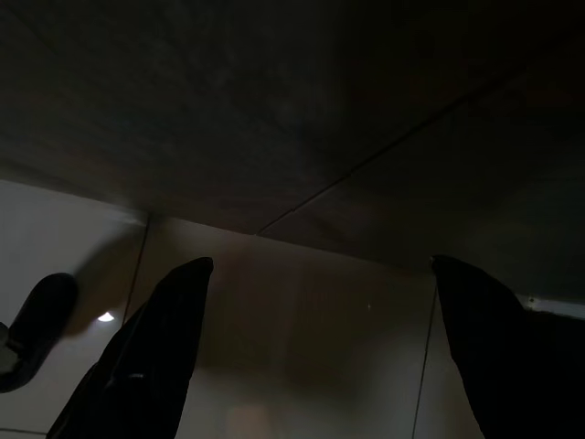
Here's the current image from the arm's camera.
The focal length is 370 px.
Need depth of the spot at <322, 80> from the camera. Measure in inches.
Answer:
It's about 4.6 in away.
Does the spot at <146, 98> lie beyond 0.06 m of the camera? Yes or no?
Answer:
yes
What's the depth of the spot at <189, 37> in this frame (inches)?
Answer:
Roughly 4.2 in from the viewpoint.
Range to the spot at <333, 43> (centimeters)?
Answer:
The depth is 9.6 cm.
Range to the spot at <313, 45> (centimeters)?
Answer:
Approximately 9.9 cm.
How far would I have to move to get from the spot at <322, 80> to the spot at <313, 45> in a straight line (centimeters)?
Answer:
It's about 1.8 cm.
